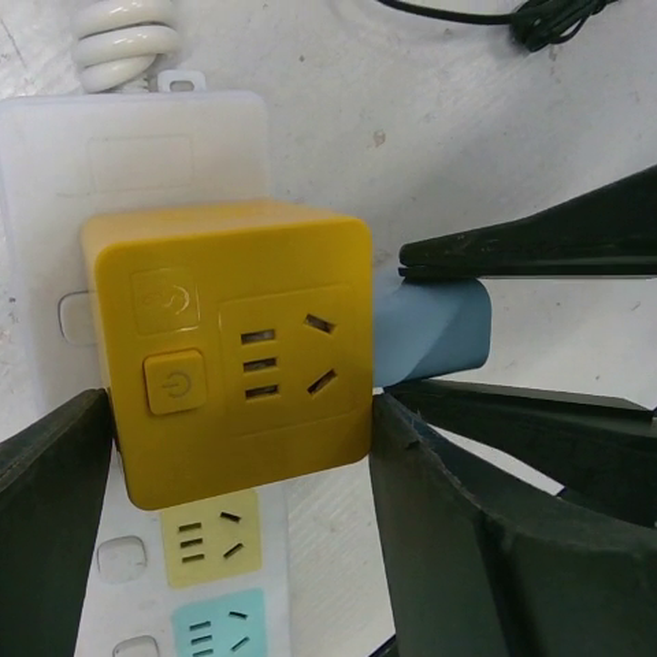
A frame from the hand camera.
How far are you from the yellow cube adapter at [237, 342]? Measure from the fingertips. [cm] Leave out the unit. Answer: 3
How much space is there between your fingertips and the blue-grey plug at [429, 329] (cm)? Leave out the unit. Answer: 5
